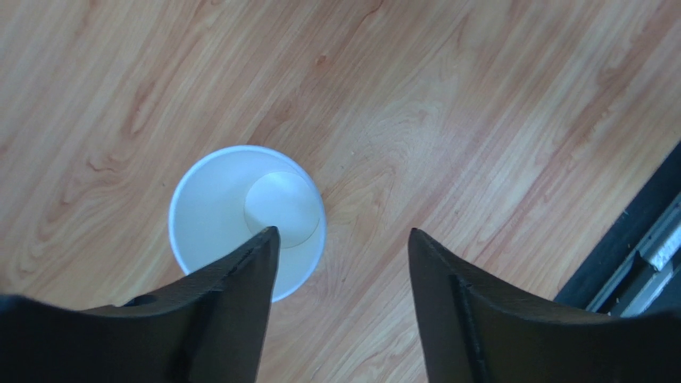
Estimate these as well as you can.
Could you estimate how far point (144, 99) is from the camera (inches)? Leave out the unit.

11.1

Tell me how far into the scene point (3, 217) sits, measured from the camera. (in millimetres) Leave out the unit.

295

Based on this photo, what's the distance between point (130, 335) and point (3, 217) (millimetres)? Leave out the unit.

361

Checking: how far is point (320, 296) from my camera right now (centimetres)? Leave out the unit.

28.4

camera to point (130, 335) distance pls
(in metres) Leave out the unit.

0.049

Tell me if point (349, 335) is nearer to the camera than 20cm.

no

